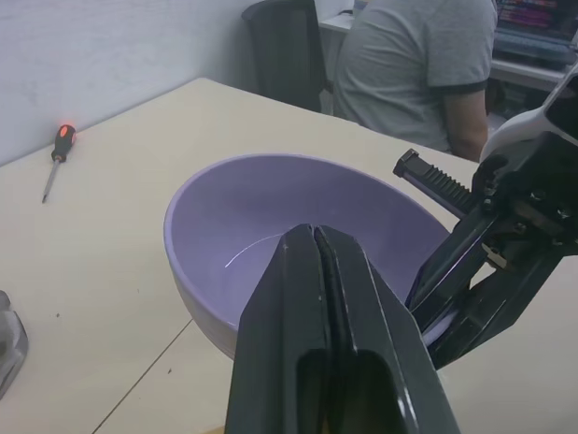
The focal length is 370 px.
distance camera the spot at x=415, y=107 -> ~85.1 centimetres
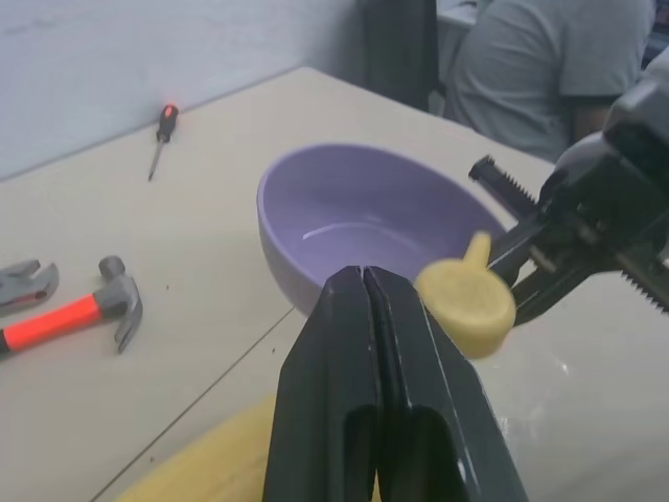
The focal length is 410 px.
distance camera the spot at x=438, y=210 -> ~25.6 centimetres
